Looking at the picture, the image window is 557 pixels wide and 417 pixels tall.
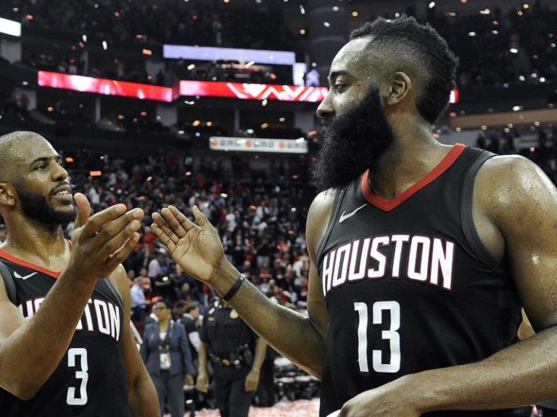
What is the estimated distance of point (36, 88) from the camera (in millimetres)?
35510

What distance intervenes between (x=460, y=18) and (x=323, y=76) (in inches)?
307

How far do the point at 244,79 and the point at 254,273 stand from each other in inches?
772

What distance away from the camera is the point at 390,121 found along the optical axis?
7.86 ft

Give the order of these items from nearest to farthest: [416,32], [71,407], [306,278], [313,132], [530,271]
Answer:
[530,271], [416,32], [71,407], [306,278], [313,132]

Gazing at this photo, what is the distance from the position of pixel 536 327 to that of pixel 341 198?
0.80 metres

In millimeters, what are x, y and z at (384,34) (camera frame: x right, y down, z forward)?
(338, -556, 2442)

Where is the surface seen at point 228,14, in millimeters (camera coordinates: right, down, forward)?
(-2789, -10773, 42355)

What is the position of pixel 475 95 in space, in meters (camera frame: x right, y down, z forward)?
(9.38, -5.37, 36.57)

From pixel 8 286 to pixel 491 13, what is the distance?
40507 mm

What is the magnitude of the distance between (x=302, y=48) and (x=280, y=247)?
22.3 m

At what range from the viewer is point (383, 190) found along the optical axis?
7.86 ft

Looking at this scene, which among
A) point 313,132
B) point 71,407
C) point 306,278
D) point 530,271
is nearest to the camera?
point 530,271

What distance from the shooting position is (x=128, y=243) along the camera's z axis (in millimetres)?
2030

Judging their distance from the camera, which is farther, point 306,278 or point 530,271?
point 306,278

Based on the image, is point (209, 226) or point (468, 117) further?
point (468, 117)

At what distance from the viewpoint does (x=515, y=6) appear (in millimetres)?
40815

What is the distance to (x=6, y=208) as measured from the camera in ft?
11.5

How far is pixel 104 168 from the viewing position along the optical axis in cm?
2847

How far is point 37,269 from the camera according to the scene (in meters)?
3.37

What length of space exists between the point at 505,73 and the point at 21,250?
3594 cm

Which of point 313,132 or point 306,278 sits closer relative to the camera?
point 306,278

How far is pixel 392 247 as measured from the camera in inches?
86.5
